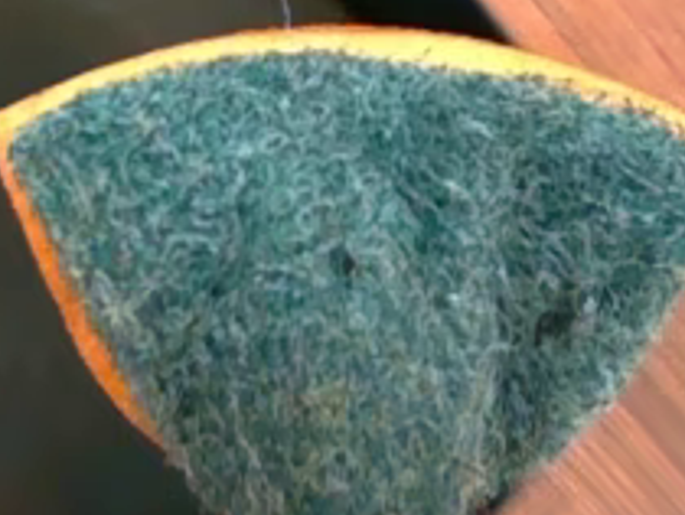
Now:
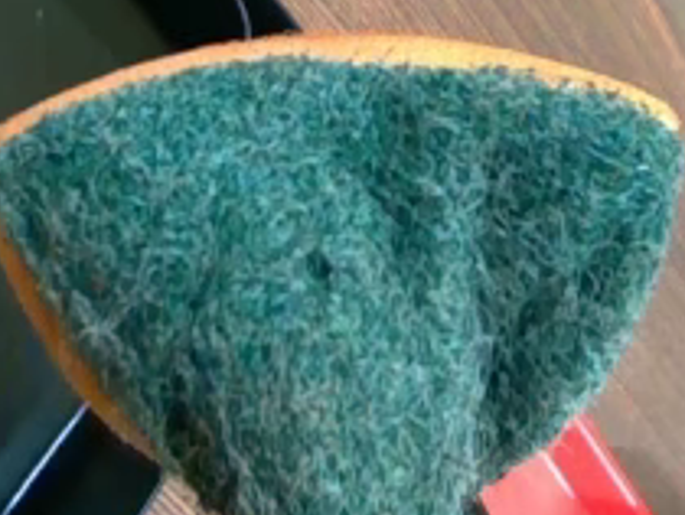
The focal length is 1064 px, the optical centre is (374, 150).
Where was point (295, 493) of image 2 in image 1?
moved
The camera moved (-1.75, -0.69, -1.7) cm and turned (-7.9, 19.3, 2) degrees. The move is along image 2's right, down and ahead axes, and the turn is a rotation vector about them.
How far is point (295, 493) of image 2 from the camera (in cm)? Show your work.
In image 1: it moved, so can't triangulate
Estimated depth ≈ 7.0 cm
